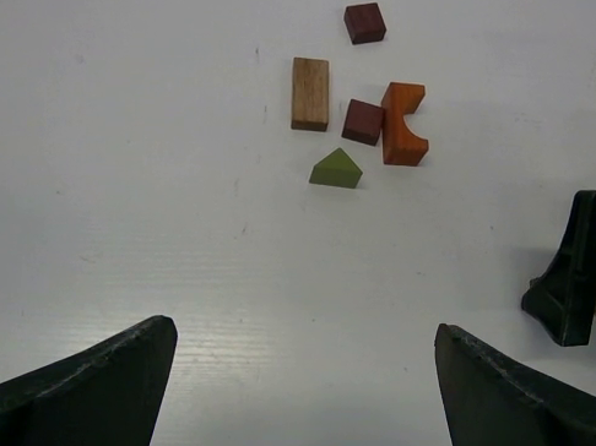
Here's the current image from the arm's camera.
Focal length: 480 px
Input: Is the green triangle's width bigger than 0.02 m? It may not be in the frame, in which case answer none.
Output: Yes
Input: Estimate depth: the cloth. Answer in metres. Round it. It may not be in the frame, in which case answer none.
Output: none
